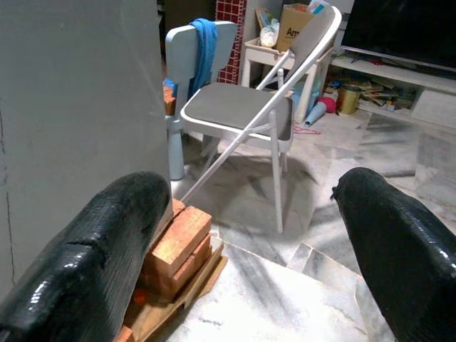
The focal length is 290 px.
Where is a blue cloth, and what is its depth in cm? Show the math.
Pixel: (206, 28)
Endpoints: (202, 86), (203, 19)
Size in the image = √((203 - 202)² + (86 - 19)²) = 67 px
Actual size ≈ 23.0 cm
Depth = focal length · actual size / size in the image = 290 · 23.0 / 67 = 99.6 cm
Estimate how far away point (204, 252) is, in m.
0.893
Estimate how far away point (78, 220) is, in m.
0.067
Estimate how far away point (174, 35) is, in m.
0.894
